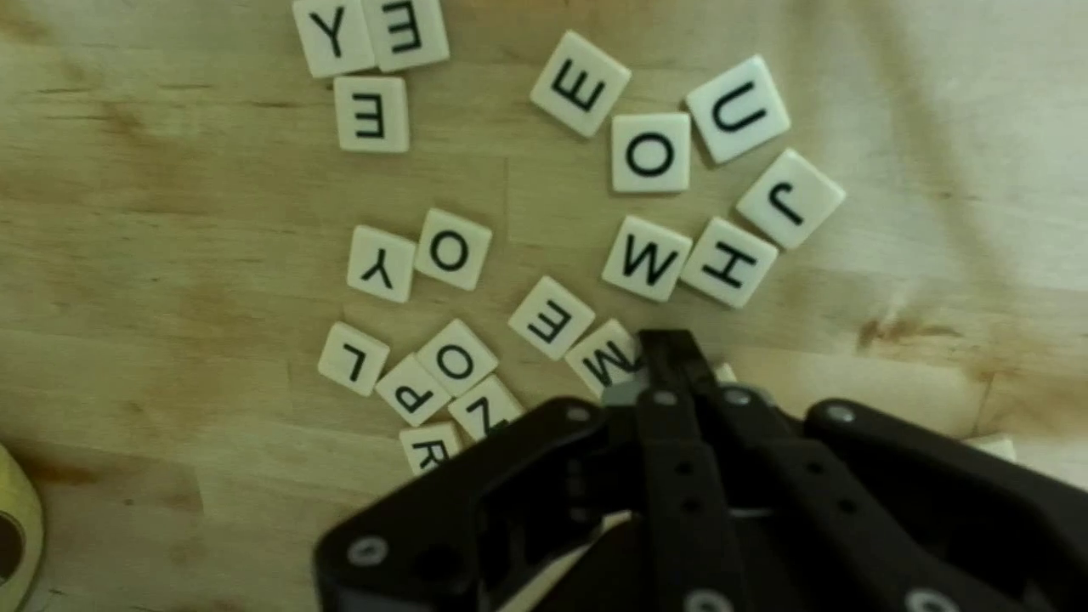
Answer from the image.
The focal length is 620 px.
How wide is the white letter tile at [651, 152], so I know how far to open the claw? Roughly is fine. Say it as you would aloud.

Nineteen millimetres.

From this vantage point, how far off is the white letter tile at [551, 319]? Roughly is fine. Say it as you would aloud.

One hundred seventy-five millimetres.

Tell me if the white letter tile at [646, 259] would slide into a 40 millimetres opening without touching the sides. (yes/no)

Yes.

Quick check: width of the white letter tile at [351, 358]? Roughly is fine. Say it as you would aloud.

Nineteen millimetres.

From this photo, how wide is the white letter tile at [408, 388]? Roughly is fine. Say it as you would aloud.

Nineteen millimetres.

